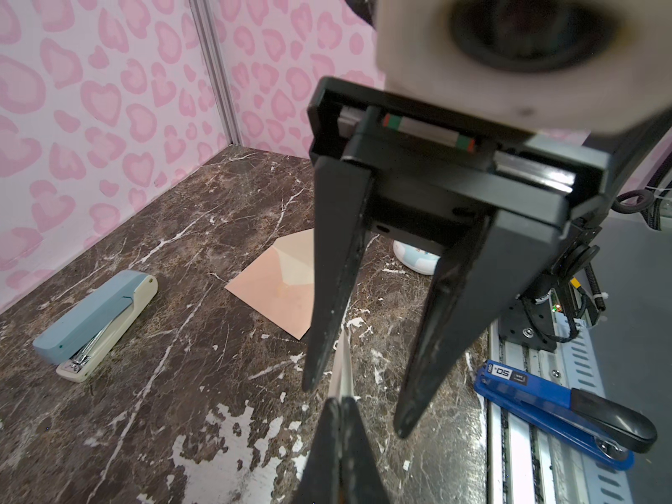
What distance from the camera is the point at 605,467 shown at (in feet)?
0.965

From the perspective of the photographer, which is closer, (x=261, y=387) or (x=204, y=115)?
(x=261, y=387)

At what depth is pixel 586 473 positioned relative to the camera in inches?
11.47

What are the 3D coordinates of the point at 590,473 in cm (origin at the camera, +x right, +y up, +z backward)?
(26.5, -21.5, -29.1)

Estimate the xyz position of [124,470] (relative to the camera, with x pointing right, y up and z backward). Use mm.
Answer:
(-225, -217, -302)

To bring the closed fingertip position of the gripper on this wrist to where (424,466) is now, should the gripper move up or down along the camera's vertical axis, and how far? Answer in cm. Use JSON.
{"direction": "down", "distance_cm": 16.2}

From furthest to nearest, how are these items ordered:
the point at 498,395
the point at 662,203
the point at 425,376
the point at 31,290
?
1. the point at 662,203
2. the point at 31,290
3. the point at 498,395
4. the point at 425,376

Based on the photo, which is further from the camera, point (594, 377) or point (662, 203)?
point (662, 203)

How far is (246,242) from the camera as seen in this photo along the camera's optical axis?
0.542 meters

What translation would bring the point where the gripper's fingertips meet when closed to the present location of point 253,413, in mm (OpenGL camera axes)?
(-98, -129, -243)

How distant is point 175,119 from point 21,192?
329mm

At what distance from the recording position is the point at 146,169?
644 mm

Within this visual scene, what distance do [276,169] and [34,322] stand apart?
52.0cm

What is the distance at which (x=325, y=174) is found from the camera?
9.0cm

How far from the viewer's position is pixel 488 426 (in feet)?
1.064

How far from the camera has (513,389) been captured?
1.040ft

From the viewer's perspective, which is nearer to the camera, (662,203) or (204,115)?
(662,203)

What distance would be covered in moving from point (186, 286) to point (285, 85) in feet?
1.749

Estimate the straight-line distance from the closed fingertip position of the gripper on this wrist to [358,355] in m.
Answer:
0.304

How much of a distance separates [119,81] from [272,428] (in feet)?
2.152

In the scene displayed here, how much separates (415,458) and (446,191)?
318 millimetres

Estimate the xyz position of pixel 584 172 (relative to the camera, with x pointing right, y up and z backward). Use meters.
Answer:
(0.077, 0.023, -0.086)

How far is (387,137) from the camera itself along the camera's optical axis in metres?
0.089

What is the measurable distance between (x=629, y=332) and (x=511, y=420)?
0.762 ft

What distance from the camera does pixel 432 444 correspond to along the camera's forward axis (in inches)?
12.31

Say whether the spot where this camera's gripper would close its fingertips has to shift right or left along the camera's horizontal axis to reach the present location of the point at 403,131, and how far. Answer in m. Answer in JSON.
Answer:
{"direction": "right", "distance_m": 0.022}

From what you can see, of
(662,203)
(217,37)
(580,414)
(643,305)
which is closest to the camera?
(580,414)
